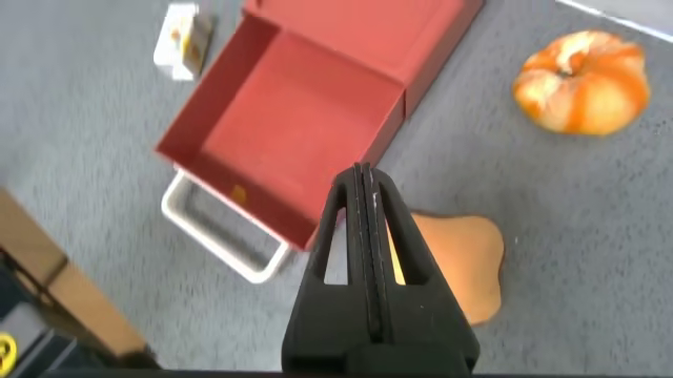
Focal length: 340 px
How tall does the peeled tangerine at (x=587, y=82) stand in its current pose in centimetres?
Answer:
It stands 4.7 cm high.
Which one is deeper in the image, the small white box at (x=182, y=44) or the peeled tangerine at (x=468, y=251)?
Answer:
I'd go with the small white box.
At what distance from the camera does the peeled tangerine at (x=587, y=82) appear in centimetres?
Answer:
I'd estimate 29.6 cm.
